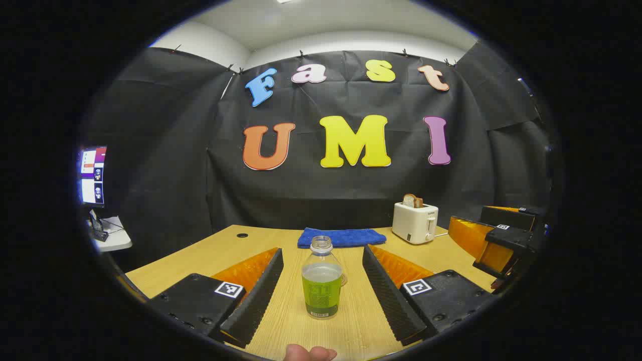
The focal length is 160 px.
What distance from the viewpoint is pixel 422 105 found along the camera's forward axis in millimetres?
686

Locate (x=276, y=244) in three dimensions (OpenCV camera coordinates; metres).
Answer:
(-0.159, 0.245, 0.518)

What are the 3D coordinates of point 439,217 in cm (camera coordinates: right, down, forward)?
(62.2, 19.9, 66.3)

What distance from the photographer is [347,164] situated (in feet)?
2.280

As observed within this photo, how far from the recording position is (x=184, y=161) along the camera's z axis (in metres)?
0.625

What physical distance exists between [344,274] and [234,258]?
1.054 ft

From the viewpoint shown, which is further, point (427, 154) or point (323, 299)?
point (427, 154)

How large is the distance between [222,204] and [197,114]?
0.653 meters

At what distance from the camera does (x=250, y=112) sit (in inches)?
30.47

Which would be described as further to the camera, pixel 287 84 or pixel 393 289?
pixel 287 84

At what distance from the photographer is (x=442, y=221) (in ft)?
2.137

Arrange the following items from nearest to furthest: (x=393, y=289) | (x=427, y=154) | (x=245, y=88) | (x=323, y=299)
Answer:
(x=393, y=289)
(x=323, y=299)
(x=427, y=154)
(x=245, y=88)

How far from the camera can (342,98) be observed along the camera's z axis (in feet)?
2.299

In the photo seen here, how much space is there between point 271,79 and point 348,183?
2.873ft

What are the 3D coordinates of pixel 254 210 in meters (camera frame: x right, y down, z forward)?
(-0.324, 0.144, 0.723)

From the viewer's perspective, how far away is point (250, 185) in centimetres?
72.1

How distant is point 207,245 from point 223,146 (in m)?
0.606

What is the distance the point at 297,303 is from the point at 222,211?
2.384 feet

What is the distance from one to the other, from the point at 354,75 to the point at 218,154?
91.9 cm

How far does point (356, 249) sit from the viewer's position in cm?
48.2

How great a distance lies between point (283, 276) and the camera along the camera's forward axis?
1.081ft

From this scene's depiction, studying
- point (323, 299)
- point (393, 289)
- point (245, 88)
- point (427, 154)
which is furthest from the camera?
point (245, 88)

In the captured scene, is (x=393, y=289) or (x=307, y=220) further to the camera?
(x=307, y=220)
